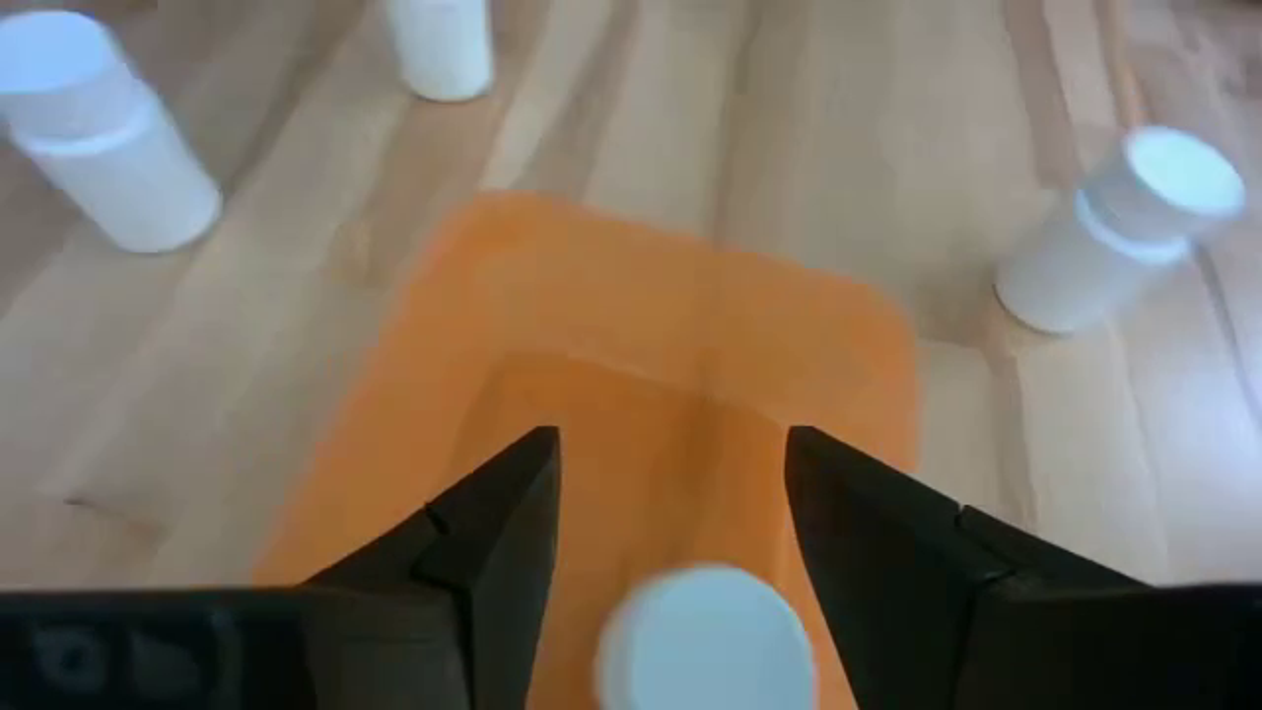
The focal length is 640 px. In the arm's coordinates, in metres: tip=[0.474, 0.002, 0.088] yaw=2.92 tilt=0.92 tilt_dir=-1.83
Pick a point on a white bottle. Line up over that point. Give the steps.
White bottle: pixel (89, 121)
Spot straight below the gripper: (646, 586)
Gap right in the image ~ -0.167 m
Gap up in the image ~ 0.113 m
Image right, in the arm's axes = (cos(yaw), sin(yaw)) = (cos(2.92), sin(2.92)) = (-0.976, 0.220)
Image up, in the arm's axes = (-sin(yaw), cos(yaw)) = (-0.220, -0.976)
Move = gap right * image right + gap up * image up = -0.167 * (-0.976, 0.220) + 0.113 * (-0.220, -0.976) = (0.138, -0.147) m
Goal = tip + move = (0.474, 0.002) + (0.138, -0.147) = (0.612, -0.145) m
Distance to move = sqrt(0.138**2 + (-0.147)**2) = 0.202 m
Lined up before moving (within 0.02 m)? 0.202 >= 0.02, so no
